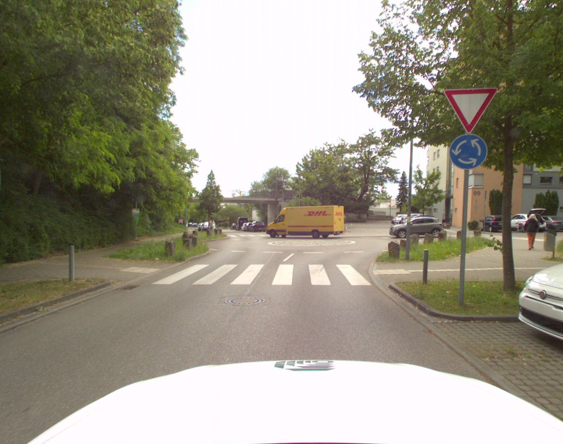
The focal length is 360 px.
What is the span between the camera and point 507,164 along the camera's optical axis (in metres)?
7.19

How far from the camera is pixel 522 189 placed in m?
39.7

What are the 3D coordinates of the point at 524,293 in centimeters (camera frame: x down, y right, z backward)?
(93, 324, -465)

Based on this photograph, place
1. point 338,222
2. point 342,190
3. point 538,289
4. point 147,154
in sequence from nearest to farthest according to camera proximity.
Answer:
point 538,289, point 147,154, point 338,222, point 342,190

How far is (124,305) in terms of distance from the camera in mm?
6825

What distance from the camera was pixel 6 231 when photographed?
10.7 m

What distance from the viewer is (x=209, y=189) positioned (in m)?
41.3

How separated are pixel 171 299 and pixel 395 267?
7.17 m

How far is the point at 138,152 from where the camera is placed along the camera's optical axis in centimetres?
1540

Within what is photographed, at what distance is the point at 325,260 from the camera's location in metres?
14.0

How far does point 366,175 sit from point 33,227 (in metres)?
64.0

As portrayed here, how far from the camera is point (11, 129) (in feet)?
22.4

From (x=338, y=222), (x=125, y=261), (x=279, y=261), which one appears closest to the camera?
(x=125, y=261)

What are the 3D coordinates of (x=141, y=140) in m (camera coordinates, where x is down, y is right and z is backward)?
(-3.02, -5.21, -13.99)

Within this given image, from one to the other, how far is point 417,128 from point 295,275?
5.15 m

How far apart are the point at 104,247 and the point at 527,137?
16.9 metres

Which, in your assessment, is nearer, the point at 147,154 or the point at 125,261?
the point at 125,261

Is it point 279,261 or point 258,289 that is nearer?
point 258,289

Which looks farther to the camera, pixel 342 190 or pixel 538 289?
pixel 342 190

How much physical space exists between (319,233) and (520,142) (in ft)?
75.8

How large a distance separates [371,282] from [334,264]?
3.69 meters

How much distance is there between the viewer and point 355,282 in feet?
30.1

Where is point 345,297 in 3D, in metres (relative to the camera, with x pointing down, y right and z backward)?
(1.52, 1.33, -7.31)
